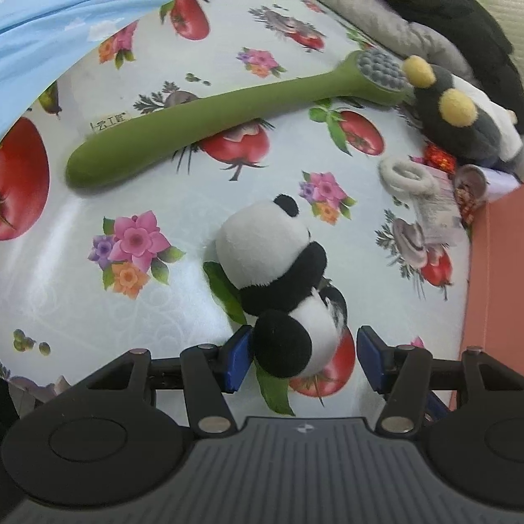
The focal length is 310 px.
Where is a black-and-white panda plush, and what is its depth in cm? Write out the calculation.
Location: (269, 257)
Opposite edges: (242, 304), (323, 275)
Size in pixels = √((323 - 242)² + (304 - 275)²) = 86 px
True size ≈ 5.0 cm
Distance = focal length × true size / size in pixels = 310 × 5.0 / 86 = 18.0 cm
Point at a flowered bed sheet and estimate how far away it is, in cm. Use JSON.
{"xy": [83, 277], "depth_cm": 15.4}
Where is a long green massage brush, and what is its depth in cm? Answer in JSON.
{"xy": [115, 154], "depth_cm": 16.4}
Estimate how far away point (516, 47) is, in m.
1.227
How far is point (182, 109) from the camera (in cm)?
19.8
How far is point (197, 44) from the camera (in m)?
0.255
